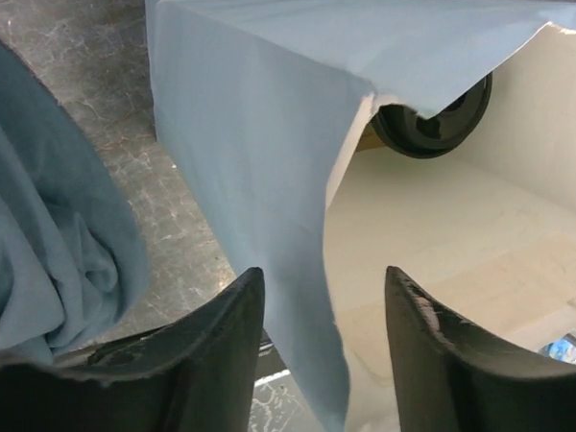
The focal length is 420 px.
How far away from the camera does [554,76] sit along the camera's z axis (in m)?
0.230

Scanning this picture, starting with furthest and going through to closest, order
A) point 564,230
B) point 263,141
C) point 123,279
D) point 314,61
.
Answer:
point 123,279, point 564,230, point 263,141, point 314,61

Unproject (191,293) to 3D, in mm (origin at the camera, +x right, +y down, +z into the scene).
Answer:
(-90, 74, 404)

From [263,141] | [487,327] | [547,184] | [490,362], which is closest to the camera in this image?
[490,362]

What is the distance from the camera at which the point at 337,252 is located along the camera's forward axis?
230 mm

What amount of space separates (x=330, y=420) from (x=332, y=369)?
22 mm

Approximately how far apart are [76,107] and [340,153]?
0.826 feet

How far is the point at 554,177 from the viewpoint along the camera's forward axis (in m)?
0.242

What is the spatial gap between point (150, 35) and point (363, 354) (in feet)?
0.743

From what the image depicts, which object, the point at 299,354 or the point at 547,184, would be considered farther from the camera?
the point at 547,184

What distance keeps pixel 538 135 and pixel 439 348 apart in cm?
22.9

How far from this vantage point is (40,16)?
26.2 cm

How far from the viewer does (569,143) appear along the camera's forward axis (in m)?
0.230

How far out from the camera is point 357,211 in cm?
26.3

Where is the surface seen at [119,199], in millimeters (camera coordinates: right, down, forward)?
(-126, -13, 326)

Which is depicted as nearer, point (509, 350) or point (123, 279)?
point (509, 350)

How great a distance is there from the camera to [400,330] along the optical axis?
0.107 meters

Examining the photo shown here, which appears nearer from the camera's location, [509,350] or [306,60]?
[509,350]

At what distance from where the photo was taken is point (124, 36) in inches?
11.19

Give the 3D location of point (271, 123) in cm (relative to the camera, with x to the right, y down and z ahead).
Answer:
(-0.5, -2.9, 13.0)

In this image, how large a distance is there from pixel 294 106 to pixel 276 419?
0.524 meters

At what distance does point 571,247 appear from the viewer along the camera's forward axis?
0.215m
